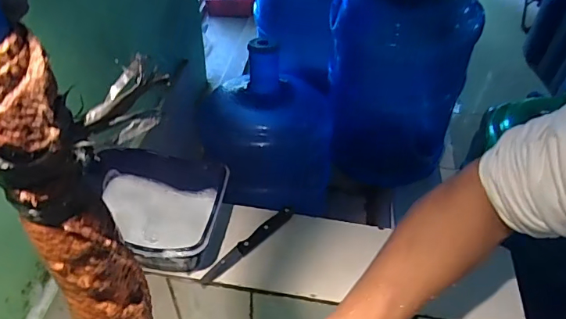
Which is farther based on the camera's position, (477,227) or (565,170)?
(477,227)

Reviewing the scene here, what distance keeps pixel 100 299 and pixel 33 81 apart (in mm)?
115

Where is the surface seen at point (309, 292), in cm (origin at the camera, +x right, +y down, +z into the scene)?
(3.6, 17.9, 60.7)

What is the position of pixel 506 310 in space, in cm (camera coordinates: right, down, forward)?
(29.5, 19.9, 59.8)

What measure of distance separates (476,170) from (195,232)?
40.2cm

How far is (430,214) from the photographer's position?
42.3 centimetres

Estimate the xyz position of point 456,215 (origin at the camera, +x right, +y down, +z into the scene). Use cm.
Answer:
(15.9, 5.1, 41.3)

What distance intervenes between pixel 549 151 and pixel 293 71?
85.3cm

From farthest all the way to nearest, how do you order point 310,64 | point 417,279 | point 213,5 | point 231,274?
point 213,5
point 310,64
point 231,274
point 417,279

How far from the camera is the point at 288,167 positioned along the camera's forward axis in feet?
2.707

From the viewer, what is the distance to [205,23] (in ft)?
4.786

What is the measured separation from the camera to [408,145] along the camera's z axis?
89.8cm

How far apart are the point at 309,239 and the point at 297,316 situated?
0.144 meters

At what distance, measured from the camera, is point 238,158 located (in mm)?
798

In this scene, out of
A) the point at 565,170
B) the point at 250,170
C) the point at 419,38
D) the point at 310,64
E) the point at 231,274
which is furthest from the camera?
the point at 310,64

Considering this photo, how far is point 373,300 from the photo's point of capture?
39.9 cm

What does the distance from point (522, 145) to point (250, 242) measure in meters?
0.386

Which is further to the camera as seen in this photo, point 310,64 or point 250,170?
point 310,64

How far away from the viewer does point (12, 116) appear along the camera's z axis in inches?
4.86

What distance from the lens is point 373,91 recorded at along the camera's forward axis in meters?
0.839

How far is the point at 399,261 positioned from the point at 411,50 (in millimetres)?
445

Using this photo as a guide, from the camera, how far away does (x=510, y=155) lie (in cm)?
39.1

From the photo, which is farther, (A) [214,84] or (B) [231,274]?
(A) [214,84]
